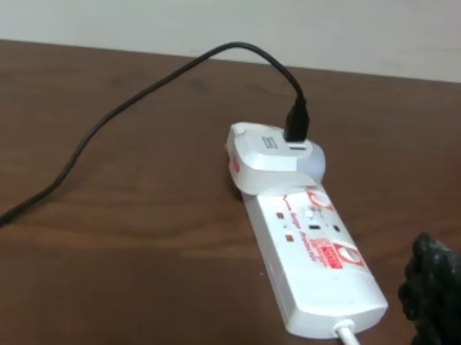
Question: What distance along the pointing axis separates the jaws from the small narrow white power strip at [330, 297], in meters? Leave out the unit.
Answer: 0.133

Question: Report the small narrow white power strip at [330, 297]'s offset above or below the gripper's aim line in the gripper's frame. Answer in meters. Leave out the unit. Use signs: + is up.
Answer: -0.138

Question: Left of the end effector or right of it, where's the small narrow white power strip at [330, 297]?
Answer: right

